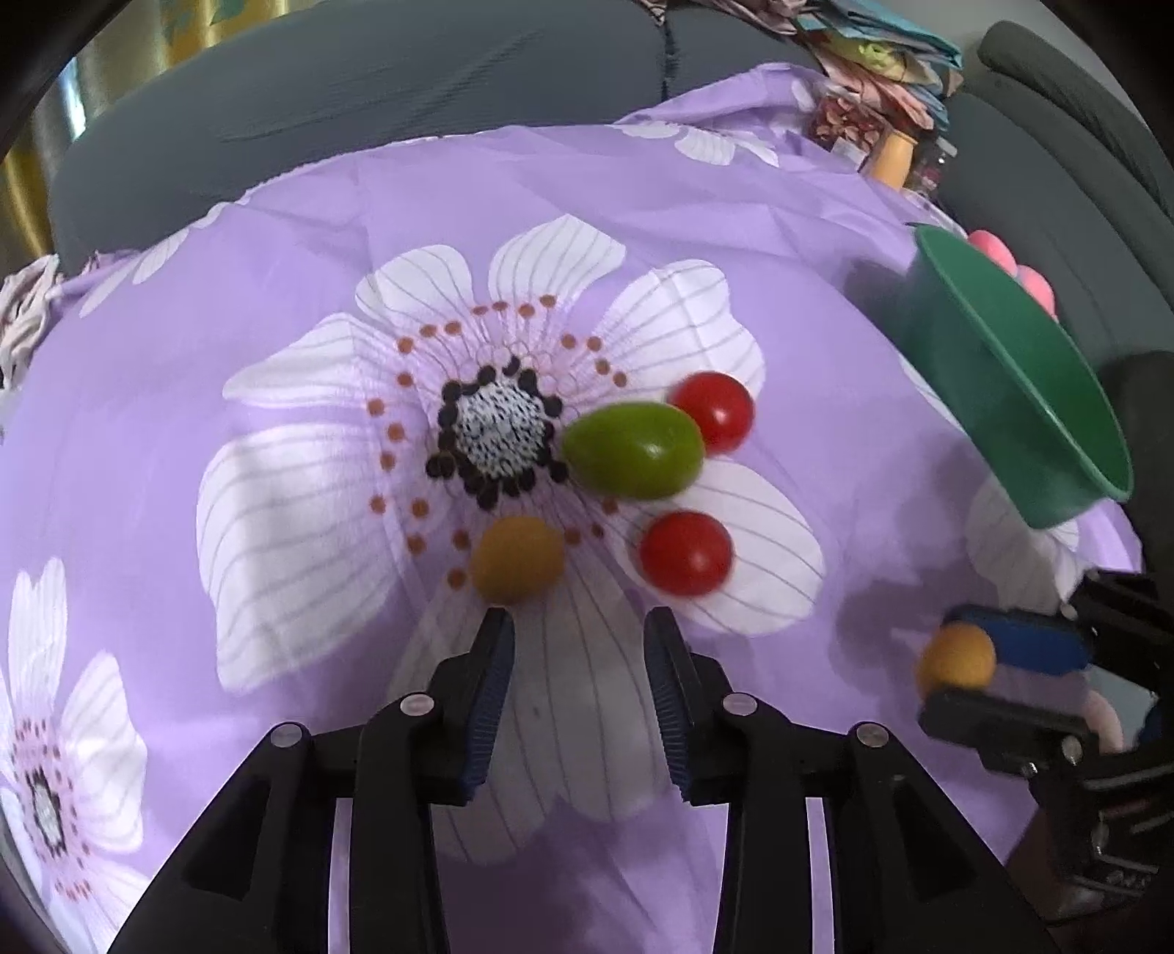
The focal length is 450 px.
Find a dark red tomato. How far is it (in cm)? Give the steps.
Position in the image: (687, 551)
Edge pixels: (638, 553), (733, 553)
Size in the image = 733 − 638 = 95 px
True size ≈ 2.9 cm
Distance = focal length × true size / size in the image = 450 × 2.9 / 95 = 13.7 cm
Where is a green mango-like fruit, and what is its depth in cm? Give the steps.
Position in the image: (637, 448)
Edge pixels: (561, 450), (704, 450)
Size in the image = 704 − 561 = 143 px
True size ≈ 4.6 cm
Distance = focal length × true size / size in the image = 450 × 4.6 / 143 = 14.5 cm
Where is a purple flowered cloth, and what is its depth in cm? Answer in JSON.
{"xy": [271, 432], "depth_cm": 12.3}
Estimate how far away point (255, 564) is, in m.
0.10
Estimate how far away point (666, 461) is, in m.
0.14
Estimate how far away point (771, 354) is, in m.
0.18
